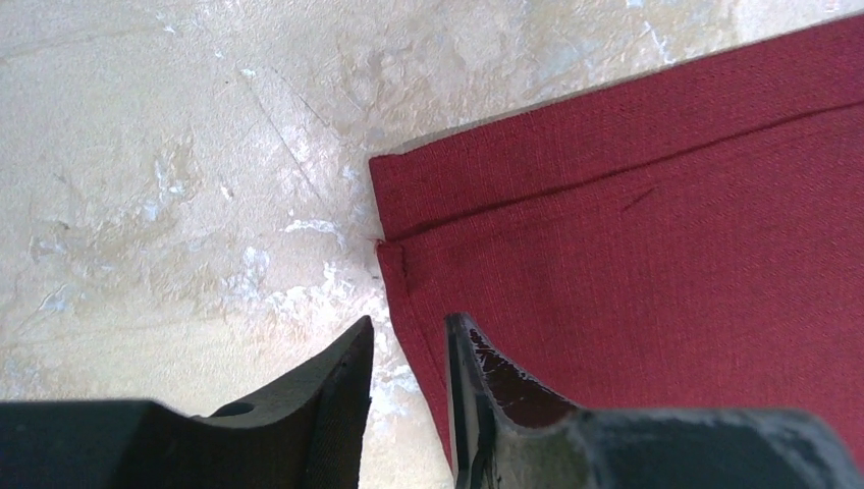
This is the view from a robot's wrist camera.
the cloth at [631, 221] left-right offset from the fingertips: Right 83 millimeters
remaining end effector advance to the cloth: 41 millimeters
